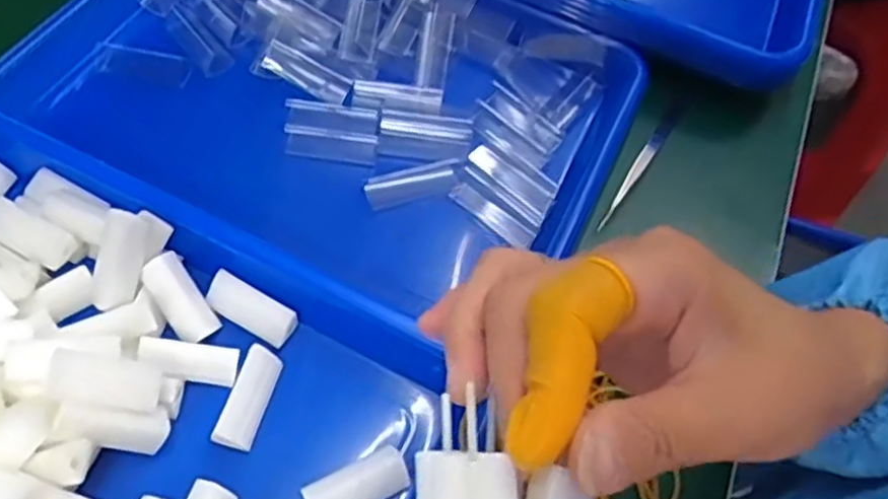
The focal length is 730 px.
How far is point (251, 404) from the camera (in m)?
0.334
